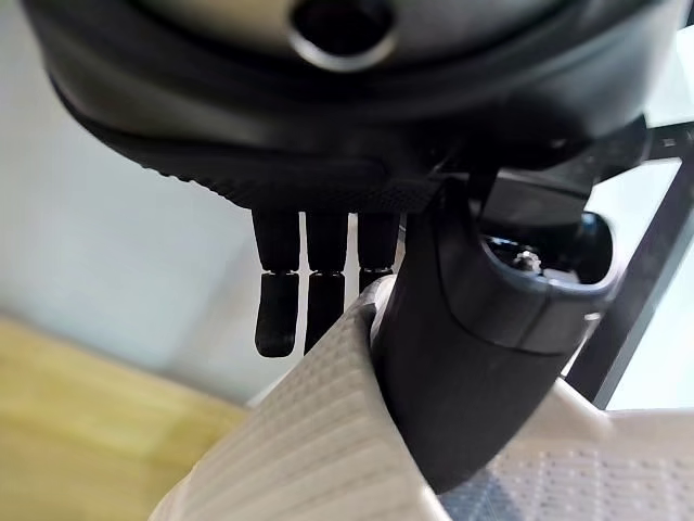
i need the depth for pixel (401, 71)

5.0 centimeters

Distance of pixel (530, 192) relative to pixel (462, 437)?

5.4 centimeters

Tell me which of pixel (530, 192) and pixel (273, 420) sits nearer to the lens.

Pixel (530, 192)

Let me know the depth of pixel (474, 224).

5.7 centimeters

